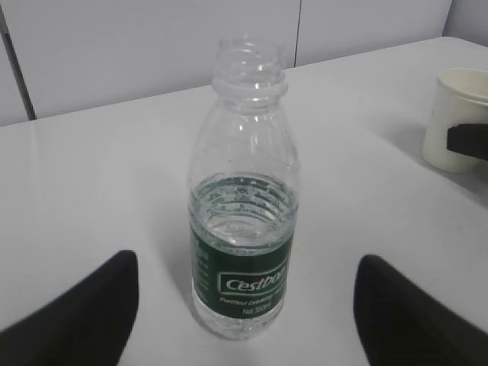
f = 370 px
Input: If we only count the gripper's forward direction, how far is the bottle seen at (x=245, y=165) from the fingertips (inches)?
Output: Approx. 2.6 inches.
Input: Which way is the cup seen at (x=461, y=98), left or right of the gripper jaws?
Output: Going by the photo, right.
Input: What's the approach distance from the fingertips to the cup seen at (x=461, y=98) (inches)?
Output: 9.3 inches.
